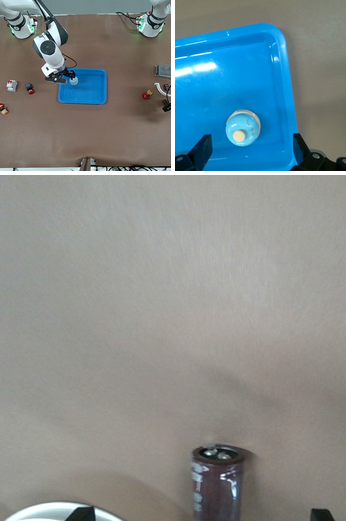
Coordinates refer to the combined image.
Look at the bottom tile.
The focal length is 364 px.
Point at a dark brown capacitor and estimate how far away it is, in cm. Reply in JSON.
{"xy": [219, 504], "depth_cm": 19.2}
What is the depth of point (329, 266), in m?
0.181
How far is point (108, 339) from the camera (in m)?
0.212
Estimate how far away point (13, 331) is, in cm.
22.5
